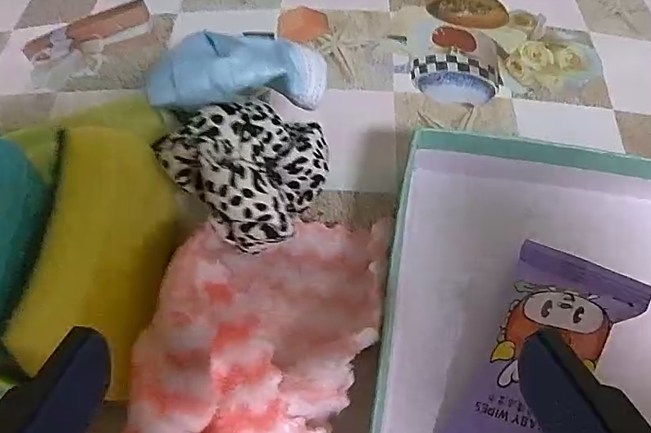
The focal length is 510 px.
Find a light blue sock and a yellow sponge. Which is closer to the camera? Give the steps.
Light blue sock: at (236, 72), depth ~ 18.3 cm
Yellow sponge: at (105, 240), depth ~ 15.7 cm
Depths: 15.7 < 18.3
Closer: yellow sponge
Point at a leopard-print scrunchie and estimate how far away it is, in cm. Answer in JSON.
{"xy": [244, 166], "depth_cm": 17.1}
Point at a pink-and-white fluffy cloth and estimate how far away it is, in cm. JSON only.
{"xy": [248, 367], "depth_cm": 17.2}
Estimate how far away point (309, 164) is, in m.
0.213
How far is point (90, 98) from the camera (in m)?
0.271
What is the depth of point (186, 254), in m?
0.170
